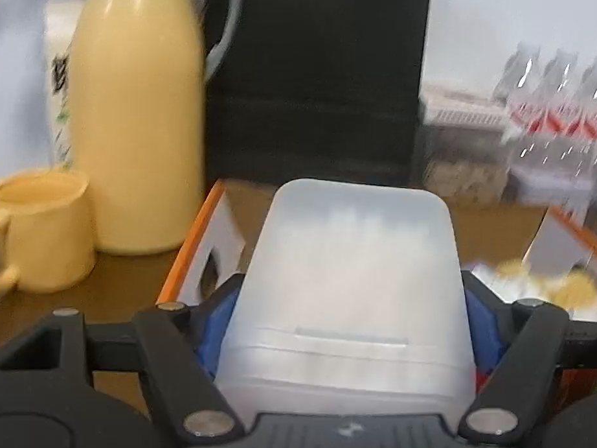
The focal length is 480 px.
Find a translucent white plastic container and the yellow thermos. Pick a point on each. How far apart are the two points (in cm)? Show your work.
Translucent white plastic container: at (356, 288), depth ≈ 12.0 cm
Yellow thermos: at (139, 119), depth ≈ 39.7 cm
Difference across the image ≈ 20.1 cm
Depth difference = 39.7 − 12.0 = 27.7 cm
Distance = √(difference across the image² + depth difference²) = √(20.1² + 27.7²) = 34.2 cm
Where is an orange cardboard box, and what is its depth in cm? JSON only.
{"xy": [191, 249], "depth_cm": 31.2}
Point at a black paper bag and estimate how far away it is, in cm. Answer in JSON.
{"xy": [324, 54], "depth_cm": 53.9}
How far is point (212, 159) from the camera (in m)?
0.563
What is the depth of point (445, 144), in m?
0.554
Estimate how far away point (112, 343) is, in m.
0.087
